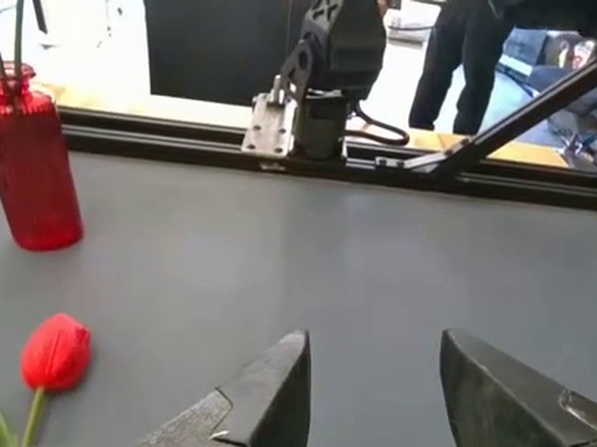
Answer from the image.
The arm's lateral step to align the jaws with the tulip stem at x=40, y=391 is 17cm to the left.
The up/down move of the end effector in its own frame that lines it up with the tulip stem at x=40, y=391 is 10cm down.
The lateral shift required before the jaws line up with the leaf at x=0, y=437 is 18cm to the left.
Projected onto the approach axis, the distance from the fingertips to the tulip stem at x=40, y=391 comes to 13cm.
